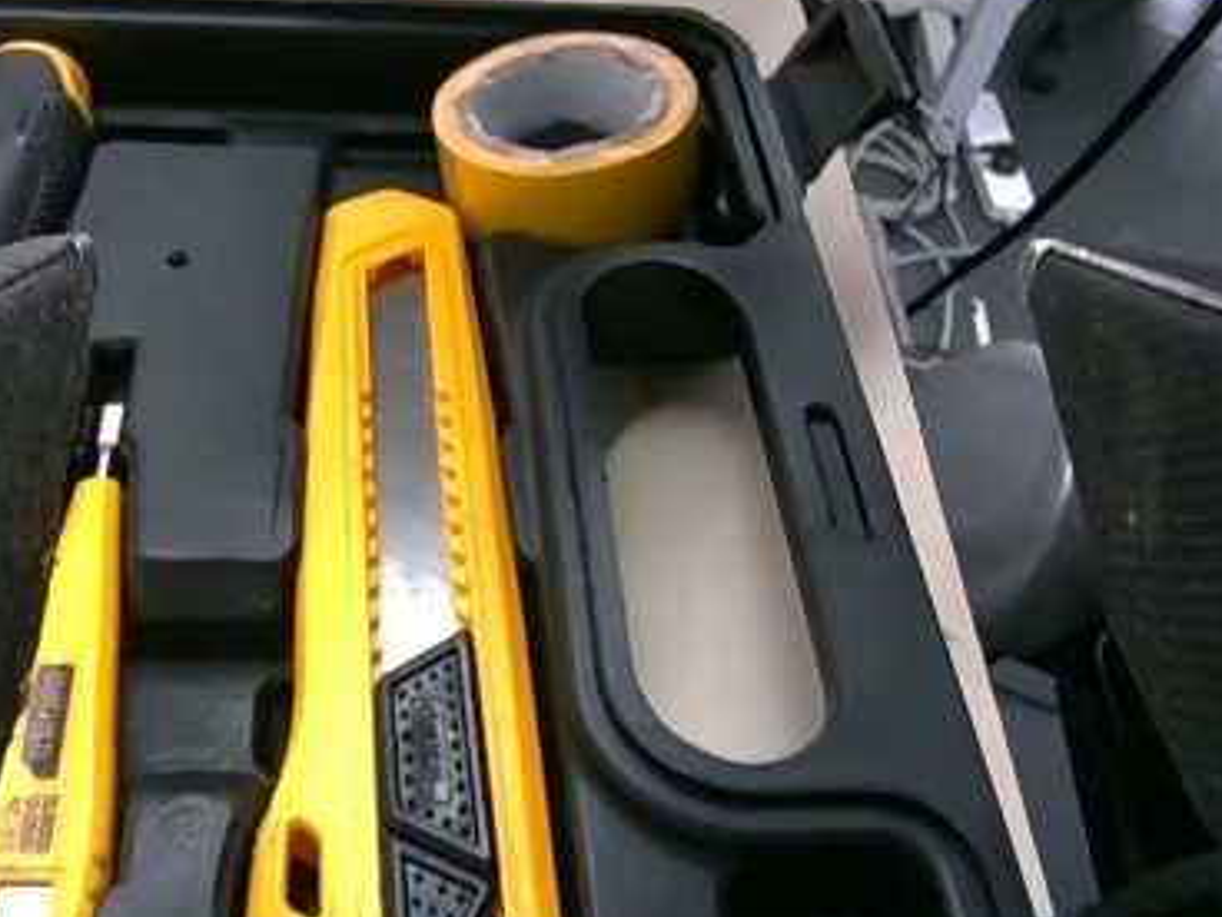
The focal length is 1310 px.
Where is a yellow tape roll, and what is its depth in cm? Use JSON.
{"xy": [569, 127], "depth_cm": 23.2}
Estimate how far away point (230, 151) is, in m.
0.23
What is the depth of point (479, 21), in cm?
24.6
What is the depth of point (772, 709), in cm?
18.8
